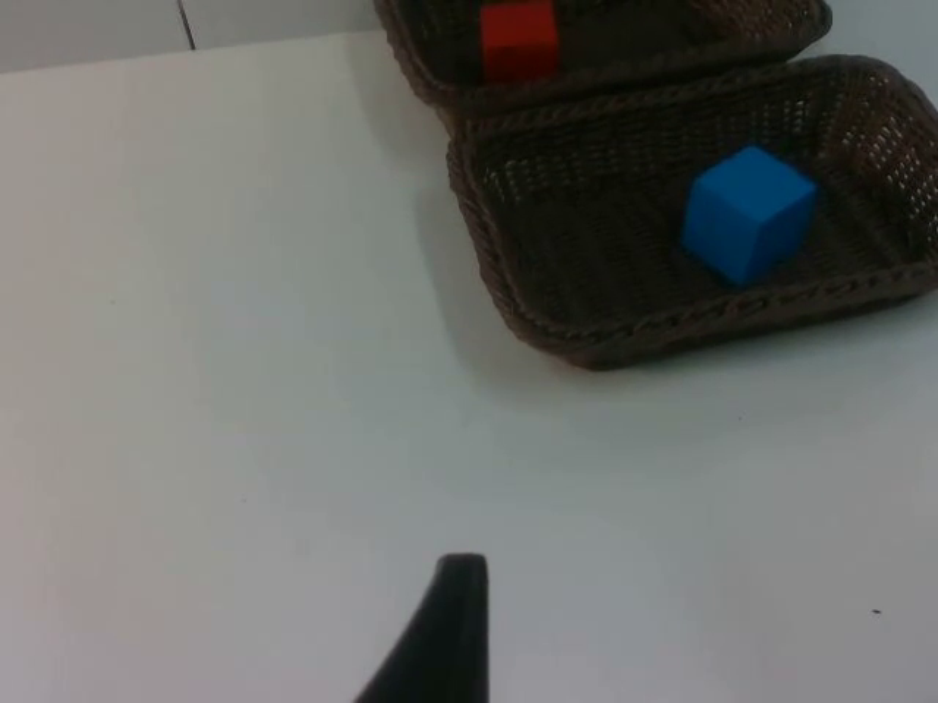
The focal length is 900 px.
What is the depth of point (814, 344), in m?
0.517
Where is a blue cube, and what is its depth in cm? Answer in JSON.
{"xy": [751, 208], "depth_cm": 49.5}
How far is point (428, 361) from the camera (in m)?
0.516
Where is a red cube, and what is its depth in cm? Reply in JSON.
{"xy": [519, 30], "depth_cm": 60.8}
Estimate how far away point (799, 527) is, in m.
0.442
